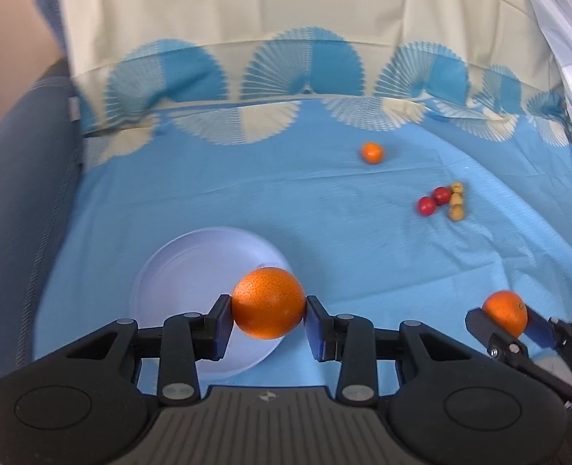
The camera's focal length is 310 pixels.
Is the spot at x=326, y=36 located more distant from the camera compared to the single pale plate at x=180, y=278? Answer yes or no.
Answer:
yes
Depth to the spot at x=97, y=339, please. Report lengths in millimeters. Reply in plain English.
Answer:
About 77 millimeters.
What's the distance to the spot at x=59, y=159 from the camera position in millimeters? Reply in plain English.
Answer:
About 423 millimeters from the camera.
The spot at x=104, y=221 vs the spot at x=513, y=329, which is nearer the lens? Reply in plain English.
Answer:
Pretty sure it's the spot at x=513, y=329.
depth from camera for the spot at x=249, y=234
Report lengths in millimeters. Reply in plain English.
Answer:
Close to 393 millimeters.
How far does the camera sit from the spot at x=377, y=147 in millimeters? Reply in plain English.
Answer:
493 millimeters.
